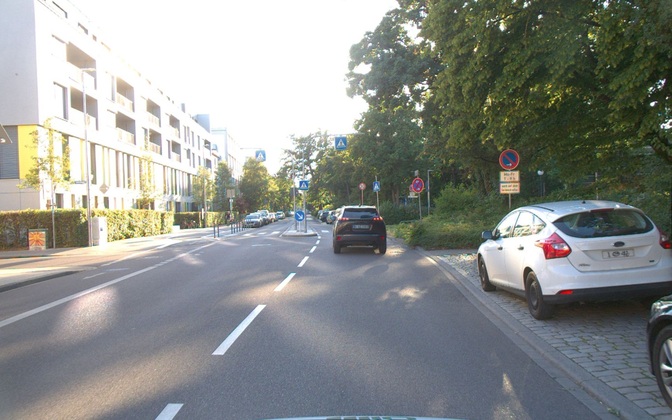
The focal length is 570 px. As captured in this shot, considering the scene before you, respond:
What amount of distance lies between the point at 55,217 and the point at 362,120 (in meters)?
37.6

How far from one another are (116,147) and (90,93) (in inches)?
242

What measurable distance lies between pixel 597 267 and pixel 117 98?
46.7m

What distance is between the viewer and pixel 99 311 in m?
8.99

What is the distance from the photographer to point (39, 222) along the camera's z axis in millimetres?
28204

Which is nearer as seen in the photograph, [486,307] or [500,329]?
[500,329]

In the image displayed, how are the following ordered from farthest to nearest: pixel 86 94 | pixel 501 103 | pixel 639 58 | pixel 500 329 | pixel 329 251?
1. pixel 86 94
2. pixel 329 251
3. pixel 501 103
4. pixel 639 58
5. pixel 500 329

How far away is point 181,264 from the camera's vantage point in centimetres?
1674

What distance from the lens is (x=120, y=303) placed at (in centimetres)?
960

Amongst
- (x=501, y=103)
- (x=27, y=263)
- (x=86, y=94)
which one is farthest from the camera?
(x=86, y=94)

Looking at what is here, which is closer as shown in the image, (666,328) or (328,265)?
(666,328)

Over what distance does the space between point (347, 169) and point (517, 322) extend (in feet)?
194

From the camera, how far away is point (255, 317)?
784 cm

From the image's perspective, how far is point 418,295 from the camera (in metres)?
9.81

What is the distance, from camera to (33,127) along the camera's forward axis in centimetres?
3310

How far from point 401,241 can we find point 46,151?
63.2 ft

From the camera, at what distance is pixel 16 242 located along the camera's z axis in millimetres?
30114

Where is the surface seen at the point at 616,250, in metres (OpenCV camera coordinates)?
(3.35, 0.51, 6.88)

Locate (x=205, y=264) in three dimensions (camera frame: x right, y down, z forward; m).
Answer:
(-3.95, 1.59, 16.47)

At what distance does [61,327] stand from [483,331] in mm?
5756

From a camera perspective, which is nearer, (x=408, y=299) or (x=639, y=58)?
(x=408, y=299)

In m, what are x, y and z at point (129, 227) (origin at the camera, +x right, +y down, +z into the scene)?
(-13.92, 1.33, 37.15)

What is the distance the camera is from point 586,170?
14058 millimetres
